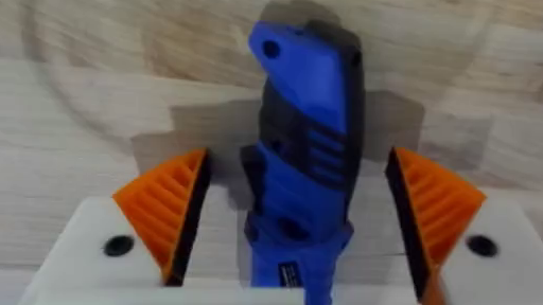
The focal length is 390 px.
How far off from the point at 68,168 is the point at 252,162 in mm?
99

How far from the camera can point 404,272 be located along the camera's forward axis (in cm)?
25.7

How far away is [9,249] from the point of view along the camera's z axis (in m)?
0.230

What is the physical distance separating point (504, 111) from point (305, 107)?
115 mm

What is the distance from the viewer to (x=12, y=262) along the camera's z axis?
0.235 meters

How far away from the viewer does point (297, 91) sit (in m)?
0.150

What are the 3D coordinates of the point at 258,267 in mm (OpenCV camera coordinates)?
(-7, 62, 211)

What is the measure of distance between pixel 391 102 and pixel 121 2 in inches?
5.02

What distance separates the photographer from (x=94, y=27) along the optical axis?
0.163 metres

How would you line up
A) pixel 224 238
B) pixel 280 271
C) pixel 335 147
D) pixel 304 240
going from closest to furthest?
1. pixel 335 147
2. pixel 304 240
3. pixel 280 271
4. pixel 224 238

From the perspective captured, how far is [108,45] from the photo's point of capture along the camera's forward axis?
167 mm

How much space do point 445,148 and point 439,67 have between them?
48mm

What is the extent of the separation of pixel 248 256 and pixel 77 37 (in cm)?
15.2

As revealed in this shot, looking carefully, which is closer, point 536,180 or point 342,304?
point 536,180

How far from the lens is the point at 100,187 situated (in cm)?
20.8

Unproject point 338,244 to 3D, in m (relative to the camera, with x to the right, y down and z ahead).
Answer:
(0.035, 0.048, 0.201)

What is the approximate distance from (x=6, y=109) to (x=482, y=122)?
22.9cm

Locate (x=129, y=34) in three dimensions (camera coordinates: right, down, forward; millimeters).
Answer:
(-59, -50, 165)

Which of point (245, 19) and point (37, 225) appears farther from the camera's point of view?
point (37, 225)

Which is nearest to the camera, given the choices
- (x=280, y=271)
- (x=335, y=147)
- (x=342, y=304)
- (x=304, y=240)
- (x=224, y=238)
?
(x=335, y=147)

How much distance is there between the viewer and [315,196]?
0.552 ft

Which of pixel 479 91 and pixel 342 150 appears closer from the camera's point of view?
pixel 342 150

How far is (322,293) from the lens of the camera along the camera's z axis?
0.694 feet
